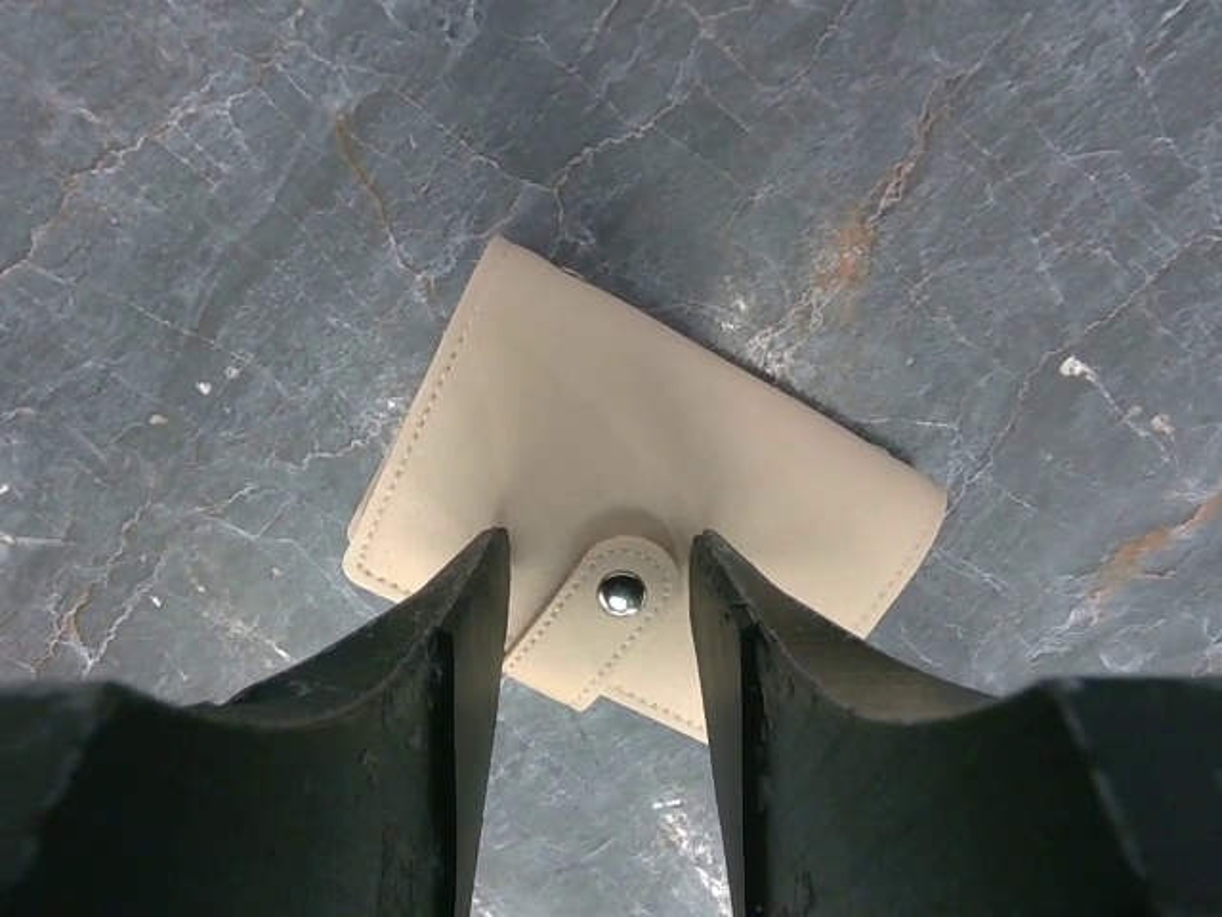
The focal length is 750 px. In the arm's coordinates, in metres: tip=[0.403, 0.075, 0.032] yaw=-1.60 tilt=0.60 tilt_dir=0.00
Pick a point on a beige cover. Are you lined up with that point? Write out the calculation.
Beige cover: at (569, 425)
Going straight down, the gripper lands at: (597, 549)
Error right in the image ≈ -0.005 m
Error up in the image ≈ 0.025 m
Image right, in the arm's axes = (cos(yaw), sin(yaw)) = (cos(-1.60), sin(-1.60)) = (-0.029, -1.000)
Image up, in the arm's axes = (-sin(yaw), cos(yaw)) = (1.000, -0.029)
Move = error right * image right + error up * image up = -0.005 * (-0.029, -1.000) + 0.025 * (1.000, -0.029) = (0.025, 0.004) m
Goal = tip + move = (0.403, 0.075) + (0.025, 0.004) = (0.428, 0.079) m
Distance to move = sqrt(0.025^2 + 0.004^2) = 0.025 m
Lined up (within 0.02 m)? 0.025 >= 0.02, so no
